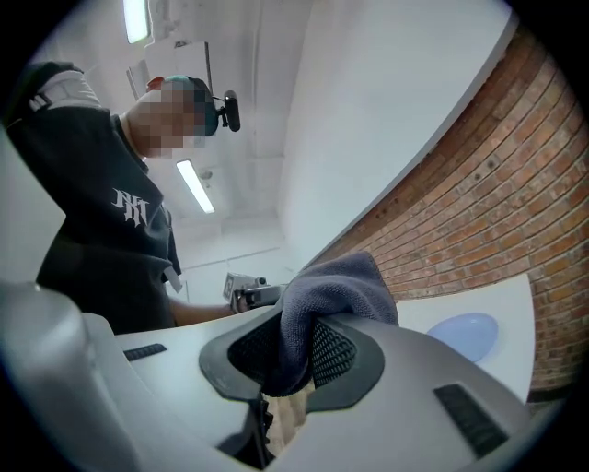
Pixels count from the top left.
Q1. Let me know the depth of the cloth at column 335, row 286.
A1. around 0.08 m

Q2. Let me know the depth of the point at column 320, row 251.
A2. around 1.65 m

Q3. Let me know the depth of the point at column 229, row 197.
A3. around 2.63 m

Q4. Let me know the depth of the point at column 336, row 157.
A4. around 1.00 m

Q5. Let me know the depth of the point at column 310, row 141.
A5. around 1.30 m

Q6. Let me know the depth of the point at column 304, row 320.
A6. around 0.08 m

